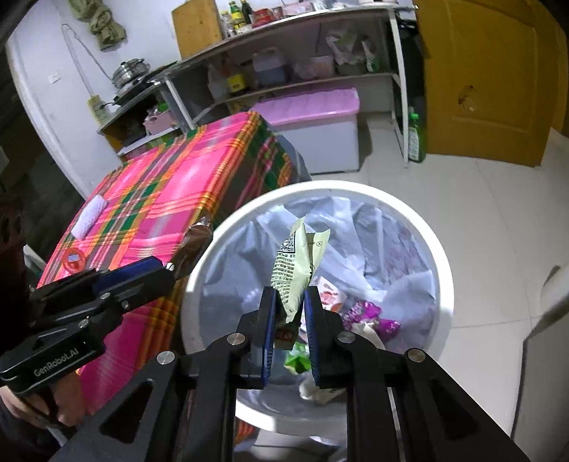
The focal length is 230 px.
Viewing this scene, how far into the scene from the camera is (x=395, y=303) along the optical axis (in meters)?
0.231

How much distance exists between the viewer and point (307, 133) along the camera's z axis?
87.7 centimetres

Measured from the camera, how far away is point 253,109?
105.6cm

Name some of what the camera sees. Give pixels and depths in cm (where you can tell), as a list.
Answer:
- white foam sleeve [88,216]
- purple-lidded box [311,128]: 85.1 cm
- pale green wrapper [295,266]: 13.6 cm
- red round lid [74,260]

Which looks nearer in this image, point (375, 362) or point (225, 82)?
point (375, 362)

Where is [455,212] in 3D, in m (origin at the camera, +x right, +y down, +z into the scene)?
(0.655, -0.076, 0.704)

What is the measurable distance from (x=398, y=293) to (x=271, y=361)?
20.1 centimetres

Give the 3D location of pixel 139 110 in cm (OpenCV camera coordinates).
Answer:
(-92.6, -77.6, 110.7)

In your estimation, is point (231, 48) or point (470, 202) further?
point (231, 48)

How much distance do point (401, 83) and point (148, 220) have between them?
2.956 ft

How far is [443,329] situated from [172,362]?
0.541ft

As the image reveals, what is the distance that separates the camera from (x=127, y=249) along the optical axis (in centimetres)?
25.3

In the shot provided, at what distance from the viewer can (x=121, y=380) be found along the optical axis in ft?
0.434

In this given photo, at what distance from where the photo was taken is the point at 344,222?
0.260 m

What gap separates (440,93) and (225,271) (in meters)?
1.070

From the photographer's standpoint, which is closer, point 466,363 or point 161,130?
point 466,363

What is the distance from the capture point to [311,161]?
0.994 m

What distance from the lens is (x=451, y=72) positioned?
591mm
